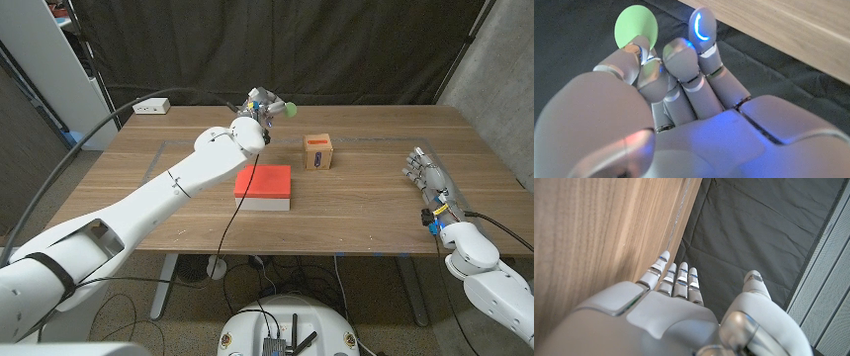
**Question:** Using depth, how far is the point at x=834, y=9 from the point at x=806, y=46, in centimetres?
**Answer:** About 16.1 cm.

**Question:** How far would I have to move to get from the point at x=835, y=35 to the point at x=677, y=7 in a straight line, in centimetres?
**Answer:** About 42.5 cm.

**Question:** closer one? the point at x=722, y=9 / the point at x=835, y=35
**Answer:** The point at x=835, y=35.

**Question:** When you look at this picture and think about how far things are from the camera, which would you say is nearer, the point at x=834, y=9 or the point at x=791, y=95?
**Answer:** The point at x=834, y=9.

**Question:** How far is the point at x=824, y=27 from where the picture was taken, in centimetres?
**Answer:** About 37.9 cm.

